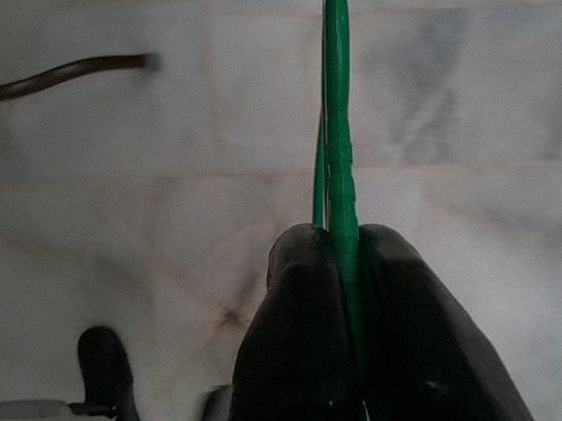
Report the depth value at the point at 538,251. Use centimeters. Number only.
67.1

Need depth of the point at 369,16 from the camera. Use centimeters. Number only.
71.6

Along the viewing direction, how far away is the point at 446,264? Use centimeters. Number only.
66.3

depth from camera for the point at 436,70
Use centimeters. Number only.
70.8

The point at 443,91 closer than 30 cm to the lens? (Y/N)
N.

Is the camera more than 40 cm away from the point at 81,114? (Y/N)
Y.

